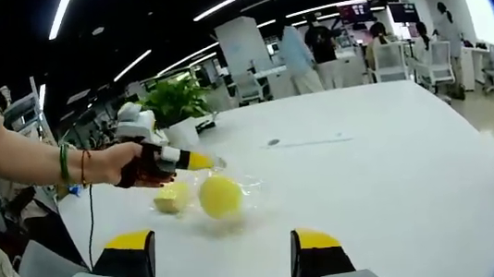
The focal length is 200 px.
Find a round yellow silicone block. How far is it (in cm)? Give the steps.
Position in the image: (219, 194)
Edge pixels: (199, 197), (241, 197)
Apparent size = 241 - 199 = 42 px
Physical size ≈ 7.7 cm
Distance from the camera = focal length × physical size / apparent size = 200 × 7.7 / 42 = 36.7 cm
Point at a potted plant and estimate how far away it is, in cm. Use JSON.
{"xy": [177, 102], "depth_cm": 80.5}
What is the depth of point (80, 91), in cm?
446.7
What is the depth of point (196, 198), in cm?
47.9
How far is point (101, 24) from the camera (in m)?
2.394
